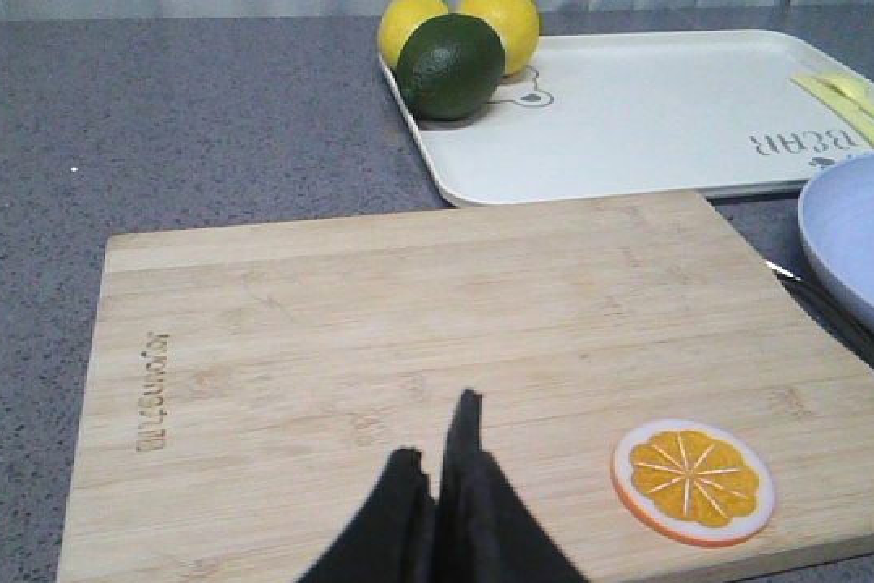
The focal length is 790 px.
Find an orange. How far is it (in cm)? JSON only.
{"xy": [687, 476], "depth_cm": 29.3}
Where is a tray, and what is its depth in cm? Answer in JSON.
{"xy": [683, 110], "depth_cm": 59.9}
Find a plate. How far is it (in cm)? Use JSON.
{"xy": [863, 212], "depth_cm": 47.7}
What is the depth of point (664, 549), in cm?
27.2
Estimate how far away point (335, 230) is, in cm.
41.8
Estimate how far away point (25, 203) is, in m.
0.454
